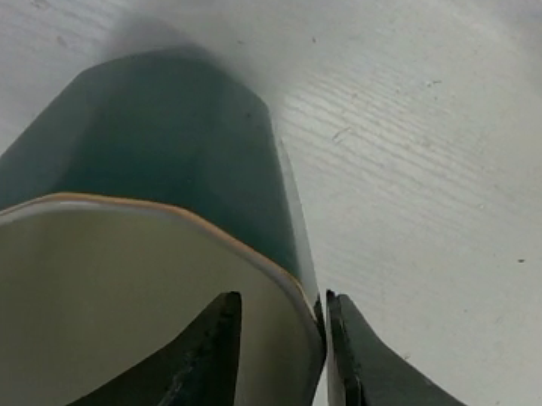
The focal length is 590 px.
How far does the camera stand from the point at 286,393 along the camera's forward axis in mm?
127

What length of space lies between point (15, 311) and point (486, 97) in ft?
0.544

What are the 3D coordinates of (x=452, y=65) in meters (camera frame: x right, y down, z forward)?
(0.063, -0.047, 0.202)

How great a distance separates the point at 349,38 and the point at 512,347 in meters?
0.172

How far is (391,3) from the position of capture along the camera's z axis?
192mm

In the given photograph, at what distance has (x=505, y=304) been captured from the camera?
10.20 inches

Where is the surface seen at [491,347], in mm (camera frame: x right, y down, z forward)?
(106, 70, 273)

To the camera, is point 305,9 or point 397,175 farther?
point 397,175

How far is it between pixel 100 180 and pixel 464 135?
0.486 ft

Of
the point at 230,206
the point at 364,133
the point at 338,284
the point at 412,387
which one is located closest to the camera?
the point at 412,387

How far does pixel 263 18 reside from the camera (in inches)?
7.65

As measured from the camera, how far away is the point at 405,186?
22.7cm

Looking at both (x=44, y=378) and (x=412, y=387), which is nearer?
(x=412, y=387)

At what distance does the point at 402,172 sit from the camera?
0.224 m

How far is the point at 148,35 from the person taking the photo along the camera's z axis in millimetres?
197

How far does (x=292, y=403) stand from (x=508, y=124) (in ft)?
0.463

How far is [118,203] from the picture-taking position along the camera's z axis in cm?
10.8

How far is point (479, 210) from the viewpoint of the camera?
0.764 feet

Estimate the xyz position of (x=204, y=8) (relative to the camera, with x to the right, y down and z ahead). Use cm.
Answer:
(-2.1, -6.2, 19.3)

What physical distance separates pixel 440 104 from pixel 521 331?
0.126 metres

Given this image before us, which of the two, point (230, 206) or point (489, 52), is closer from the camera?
point (230, 206)

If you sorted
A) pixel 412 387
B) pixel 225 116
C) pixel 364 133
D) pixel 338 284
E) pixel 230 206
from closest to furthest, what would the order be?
1. pixel 412 387
2. pixel 230 206
3. pixel 225 116
4. pixel 364 133
5. pixel 338 284

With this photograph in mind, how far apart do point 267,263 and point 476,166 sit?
0.435 ft
